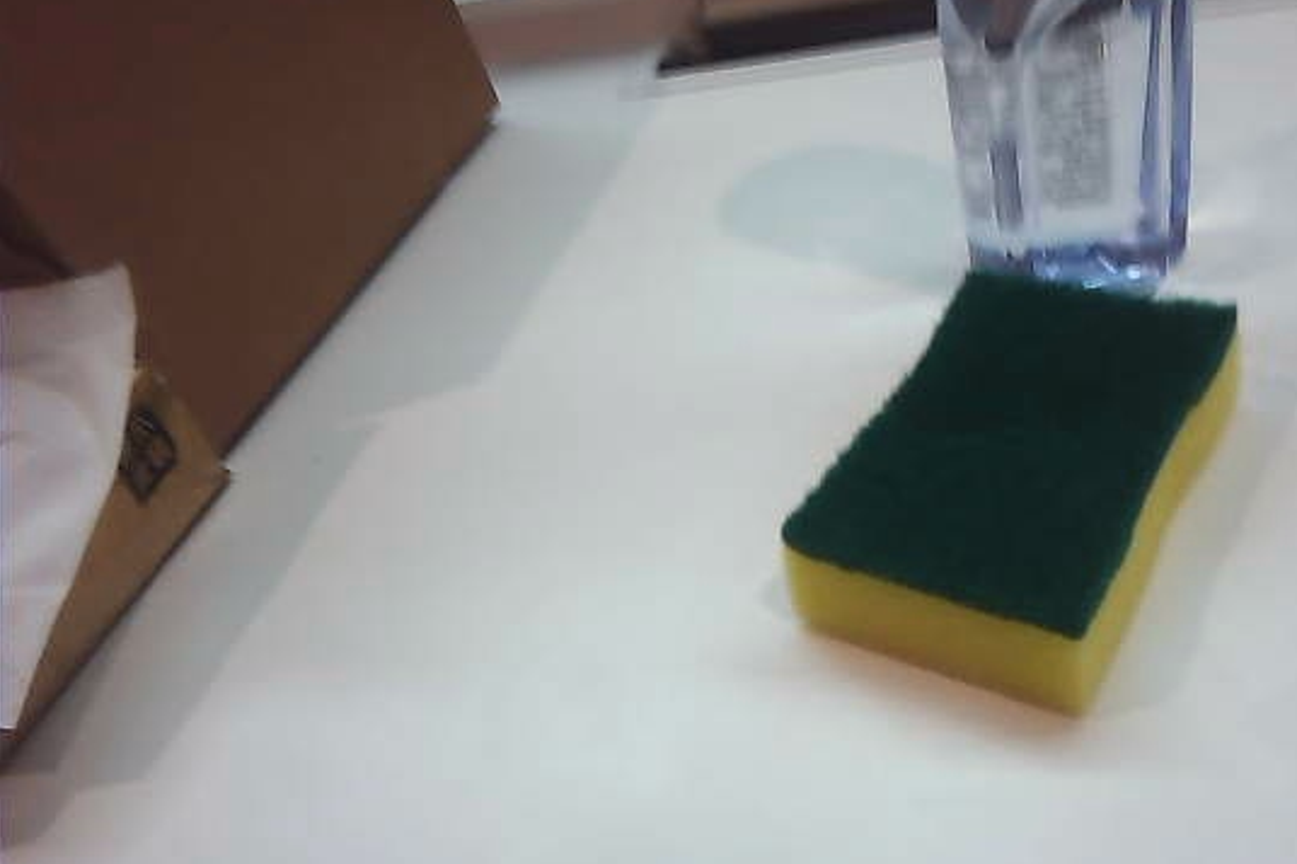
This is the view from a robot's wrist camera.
(1) Which half, bottom or top, does the sponge occupy after the frame is given a three-quarter turn clockwise?
Solution: top
(2) Which half, top or bottom, does the sponge occupy after the frame is given a three-quarter turn anticlockwise?
Solution: bottom
(3) If the picture were flipped upside down, would the sponge be below the bottle at (1065, 22)?
Solution: no
(4) Bucketing x into two bins where bin 0 is the left half, which does the part of the brown cardboard box at (235, 110) fall in, column 1 or column 0?
Solution: column 0
